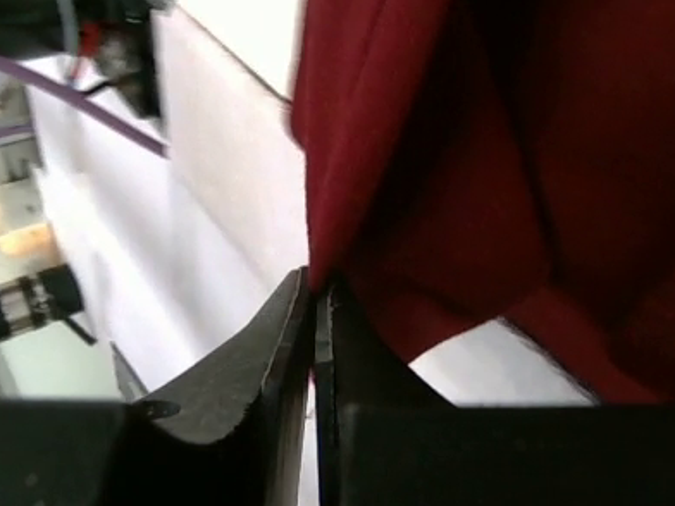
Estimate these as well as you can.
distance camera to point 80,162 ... 60.9cm
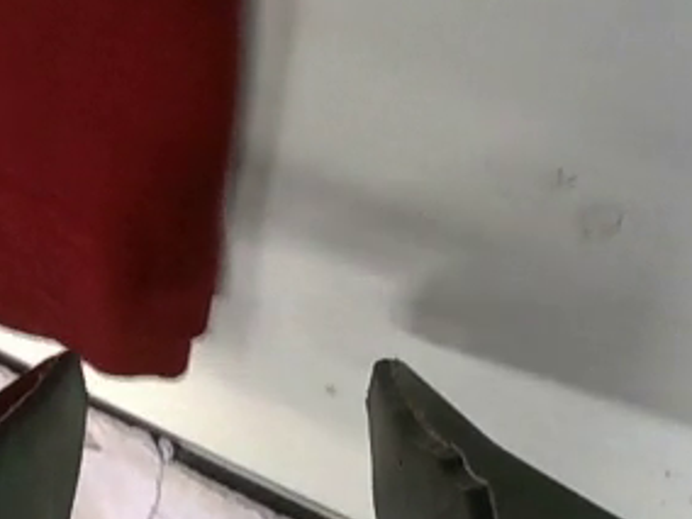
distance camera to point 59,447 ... 12.7cm
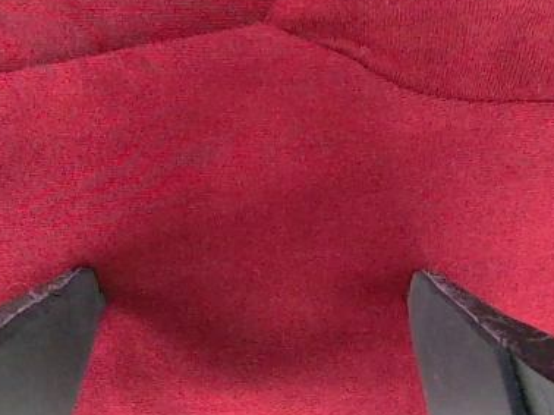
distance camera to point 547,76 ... 11.9cm
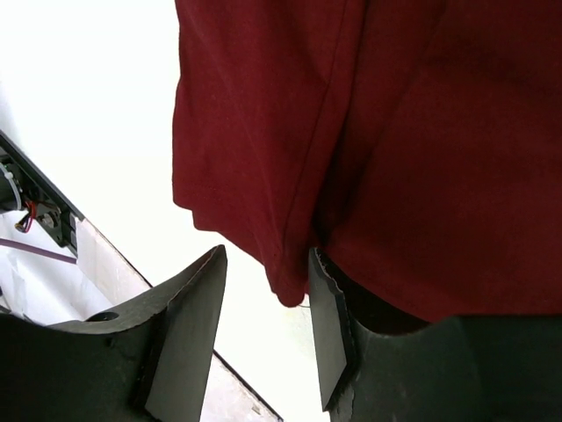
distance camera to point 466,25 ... 11.0cm
